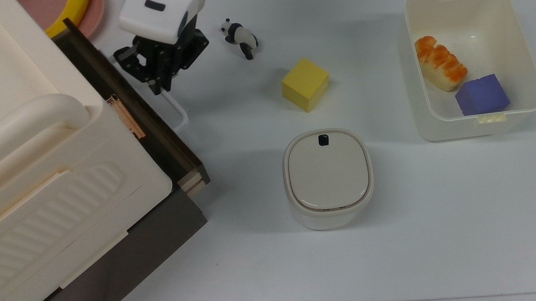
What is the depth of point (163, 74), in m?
0.727
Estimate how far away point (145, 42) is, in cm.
63.1
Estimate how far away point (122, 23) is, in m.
0.535
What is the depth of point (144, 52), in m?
0.644
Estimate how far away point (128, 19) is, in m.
0.534
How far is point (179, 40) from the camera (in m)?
0.626
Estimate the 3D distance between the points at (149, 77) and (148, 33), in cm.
16.3
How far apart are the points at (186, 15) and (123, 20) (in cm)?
6.9
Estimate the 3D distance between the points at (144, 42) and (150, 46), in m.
0.010
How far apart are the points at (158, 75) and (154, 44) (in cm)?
8.5
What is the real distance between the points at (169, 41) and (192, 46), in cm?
16.4
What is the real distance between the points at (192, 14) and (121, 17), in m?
0.084
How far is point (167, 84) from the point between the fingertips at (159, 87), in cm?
2.3
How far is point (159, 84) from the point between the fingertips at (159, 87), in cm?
3.0
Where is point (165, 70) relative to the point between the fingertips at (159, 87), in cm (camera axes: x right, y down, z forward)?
1.6, -2.5, -2.5
